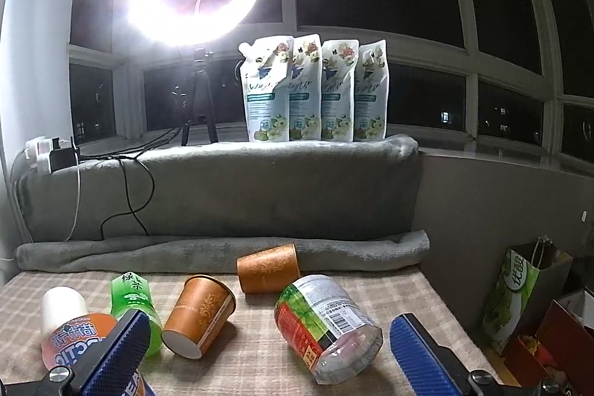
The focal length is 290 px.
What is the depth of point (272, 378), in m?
0.27
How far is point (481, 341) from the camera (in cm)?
55.2
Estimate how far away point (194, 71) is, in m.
0.48
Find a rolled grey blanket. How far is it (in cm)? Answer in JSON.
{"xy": [218, 249], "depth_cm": 46.2}
